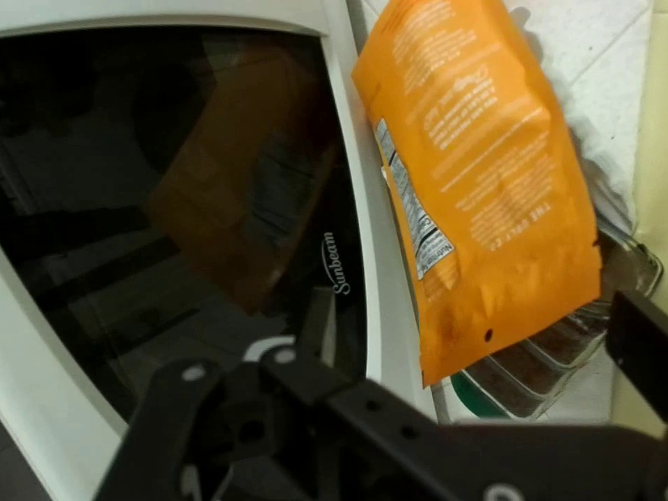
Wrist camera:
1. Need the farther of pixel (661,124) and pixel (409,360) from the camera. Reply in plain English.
Of pixel (661,124) and pixel (409,360), the camera is farther from pixel (409,360).
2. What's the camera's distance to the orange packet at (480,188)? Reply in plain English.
From the viewpoint of this photo, the orange packet at (480,188) is 22 cm away.
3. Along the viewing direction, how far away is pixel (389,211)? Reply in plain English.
From the viewpoint of this photo, pixel (389,211) is 35 cm away.
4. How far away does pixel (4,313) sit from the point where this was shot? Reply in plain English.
From the viewpoint of this photo, pixel (4,313) is 21 cm away.
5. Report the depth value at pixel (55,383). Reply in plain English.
Looking through the camera, pixel (55,383) is about 23 cm away.
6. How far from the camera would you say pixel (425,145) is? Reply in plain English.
From the viewpoint of this photo, pixel (425,145) is 24 cm away.
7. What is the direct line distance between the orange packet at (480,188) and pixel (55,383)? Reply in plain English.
Between the orange packet at (480,188) and pixel (55,383), the distance is 20 cm.
